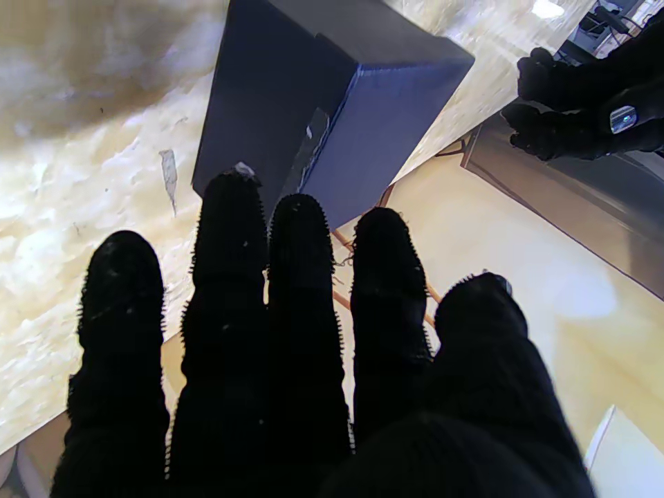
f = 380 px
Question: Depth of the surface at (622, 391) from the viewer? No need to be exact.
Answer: From where the picture was taken, the surface at (622, 391) is about 51 centimetres away.

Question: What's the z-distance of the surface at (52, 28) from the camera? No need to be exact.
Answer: The camera is separated from the surface at (52, 28) by 13 centimetres.

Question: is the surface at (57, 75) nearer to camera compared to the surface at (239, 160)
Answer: yep

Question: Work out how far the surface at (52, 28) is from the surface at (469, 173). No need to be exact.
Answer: Measured in 3D, the distance from the surface at (52, 28) to the surface at (469, 173) is 67 centimetres.

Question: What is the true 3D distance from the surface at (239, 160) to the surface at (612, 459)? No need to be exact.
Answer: The actual distance between the surface at (239, 160) and the surface at (612, 459) is close to 55 centimetres.

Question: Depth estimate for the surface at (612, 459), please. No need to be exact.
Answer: The surface at (612, 459) sits 46 centimetres from the camera.

